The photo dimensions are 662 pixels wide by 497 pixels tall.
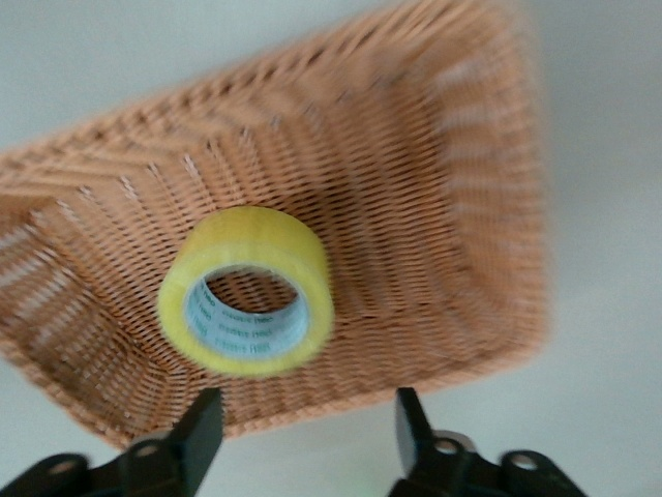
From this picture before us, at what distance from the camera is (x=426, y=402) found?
1.311 ft

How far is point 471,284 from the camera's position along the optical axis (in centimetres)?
31.7

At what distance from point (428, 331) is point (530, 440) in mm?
239

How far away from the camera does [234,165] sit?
263 mm

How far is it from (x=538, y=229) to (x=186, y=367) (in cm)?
29.9

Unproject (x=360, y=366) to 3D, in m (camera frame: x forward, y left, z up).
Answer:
(0.321, -0.021, -0.090)

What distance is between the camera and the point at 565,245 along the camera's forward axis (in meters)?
0.313

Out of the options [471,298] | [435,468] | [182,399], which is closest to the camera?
[435,468]

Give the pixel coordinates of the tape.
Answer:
[259, 233]

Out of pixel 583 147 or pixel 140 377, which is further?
pixel 140 377

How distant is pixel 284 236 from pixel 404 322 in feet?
0.446

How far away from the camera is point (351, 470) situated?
1.470ft

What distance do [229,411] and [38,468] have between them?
23.9 cm

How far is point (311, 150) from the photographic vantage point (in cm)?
26.1

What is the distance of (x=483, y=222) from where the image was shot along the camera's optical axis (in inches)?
10.47

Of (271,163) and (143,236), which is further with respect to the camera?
(143,236)

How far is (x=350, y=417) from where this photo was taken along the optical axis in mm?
399

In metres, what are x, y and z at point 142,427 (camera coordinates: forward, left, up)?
(0.321, 0.155, -0.140)
